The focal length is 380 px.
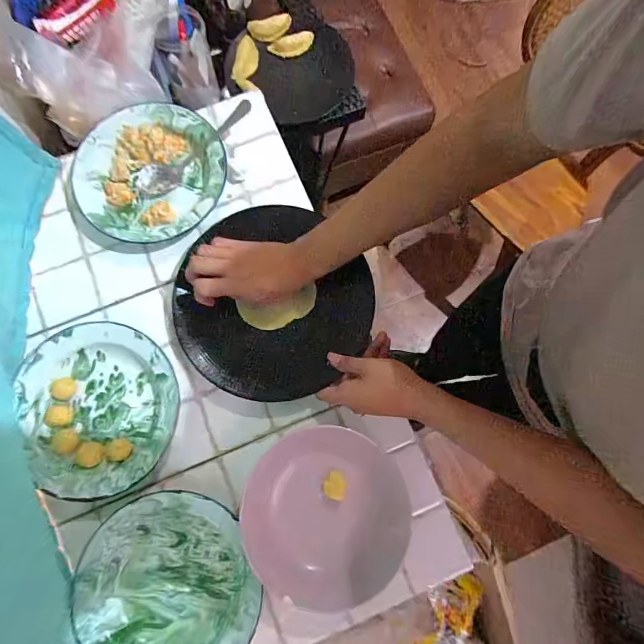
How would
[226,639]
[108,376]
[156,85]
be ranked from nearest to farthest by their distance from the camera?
[226,639], [108,376], [156,85]

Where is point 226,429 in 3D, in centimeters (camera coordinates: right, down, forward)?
(-12.7, 14.3, 50.6)

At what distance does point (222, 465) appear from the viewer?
1.616ft

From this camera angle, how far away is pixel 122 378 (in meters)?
0.513

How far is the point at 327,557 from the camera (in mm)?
448

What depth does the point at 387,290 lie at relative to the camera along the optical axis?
1464 mm

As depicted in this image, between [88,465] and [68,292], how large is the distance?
0.240 m

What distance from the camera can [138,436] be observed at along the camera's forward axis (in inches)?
19.55

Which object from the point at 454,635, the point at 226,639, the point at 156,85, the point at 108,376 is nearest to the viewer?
the point at 226,639

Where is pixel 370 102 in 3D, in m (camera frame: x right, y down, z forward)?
(0.155, -0.700, 1.210)

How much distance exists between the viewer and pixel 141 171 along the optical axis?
56.0 cm

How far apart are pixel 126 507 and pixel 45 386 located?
0.193 metres

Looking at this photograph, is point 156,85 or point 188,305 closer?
point 188,305

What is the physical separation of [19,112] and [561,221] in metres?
1.201

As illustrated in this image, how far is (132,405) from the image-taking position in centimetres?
50.5

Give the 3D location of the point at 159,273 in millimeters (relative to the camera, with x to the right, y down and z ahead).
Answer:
(-234, -70, 545)

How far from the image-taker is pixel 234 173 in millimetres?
555

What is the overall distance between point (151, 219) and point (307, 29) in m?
0.573

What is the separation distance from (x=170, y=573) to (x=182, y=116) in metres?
0.619

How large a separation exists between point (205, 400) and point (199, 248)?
20.2cm

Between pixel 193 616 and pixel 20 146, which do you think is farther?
pixel 20 146

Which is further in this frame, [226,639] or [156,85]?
[156,85]

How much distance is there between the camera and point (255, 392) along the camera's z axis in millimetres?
489
